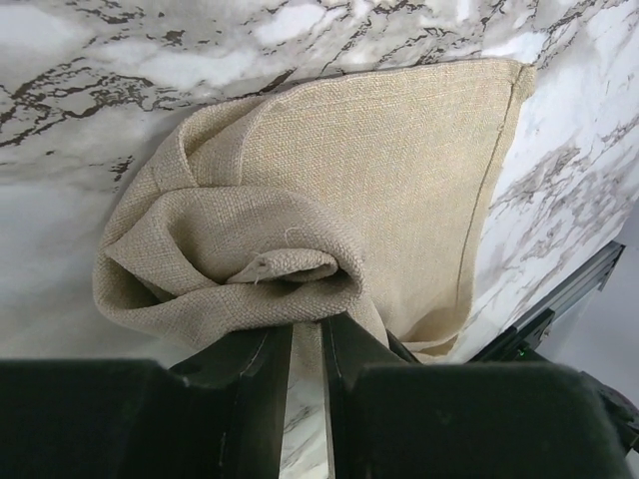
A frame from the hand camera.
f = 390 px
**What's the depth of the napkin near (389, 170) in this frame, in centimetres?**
17.0 centimetres from the camera.

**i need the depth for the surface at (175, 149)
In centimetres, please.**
It's 10.5 centimetres away.

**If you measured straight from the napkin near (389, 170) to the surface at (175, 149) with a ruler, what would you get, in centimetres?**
Just about 9.5 centimetres.

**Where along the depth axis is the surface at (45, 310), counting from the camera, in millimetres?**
Somewhere near 109 millimetres.

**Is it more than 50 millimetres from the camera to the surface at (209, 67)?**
yes

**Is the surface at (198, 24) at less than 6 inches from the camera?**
yes

